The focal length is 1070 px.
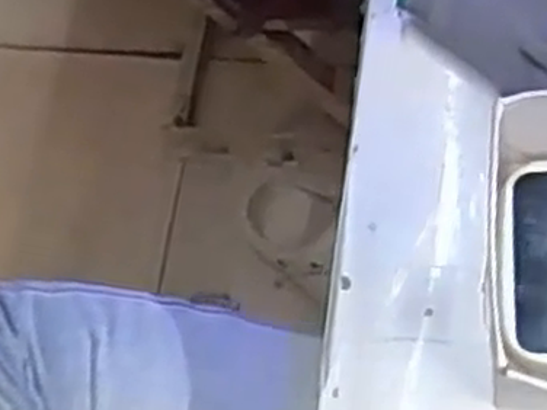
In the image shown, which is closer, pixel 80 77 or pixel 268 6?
pixel 268 6

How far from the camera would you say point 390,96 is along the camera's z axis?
436 mm

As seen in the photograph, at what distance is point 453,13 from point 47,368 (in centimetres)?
23.8

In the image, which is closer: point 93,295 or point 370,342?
point 370,342

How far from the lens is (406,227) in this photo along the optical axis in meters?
0.414

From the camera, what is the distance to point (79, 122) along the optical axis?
141.9 cm

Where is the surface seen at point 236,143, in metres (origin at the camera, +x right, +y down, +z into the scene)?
(-0.044, -0.076, 1.333)

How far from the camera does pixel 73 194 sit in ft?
4.628

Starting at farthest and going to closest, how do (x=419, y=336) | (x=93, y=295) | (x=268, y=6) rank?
1. (x=268, y=6)
2. (x=93, y=295)
3. (x=419, y=336)

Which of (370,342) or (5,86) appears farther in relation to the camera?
(5,86)

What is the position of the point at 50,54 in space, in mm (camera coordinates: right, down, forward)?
(-286, -196, 1444)

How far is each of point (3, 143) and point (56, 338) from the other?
988 millimetres

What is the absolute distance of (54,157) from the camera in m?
1.425

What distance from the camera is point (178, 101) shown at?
4.571ft

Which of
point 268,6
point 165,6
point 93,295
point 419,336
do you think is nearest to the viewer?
point 419,336

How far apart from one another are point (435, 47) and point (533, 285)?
11.2 cm

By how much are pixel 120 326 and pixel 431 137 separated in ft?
0.578

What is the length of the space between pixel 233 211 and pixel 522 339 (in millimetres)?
984

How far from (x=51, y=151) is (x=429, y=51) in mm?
1054

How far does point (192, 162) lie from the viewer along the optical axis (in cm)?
135.9

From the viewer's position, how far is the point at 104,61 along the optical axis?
1.423 meters

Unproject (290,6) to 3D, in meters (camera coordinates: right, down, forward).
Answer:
(0.016, -0.186, 1.003)

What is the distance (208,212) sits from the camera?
1.361 meters
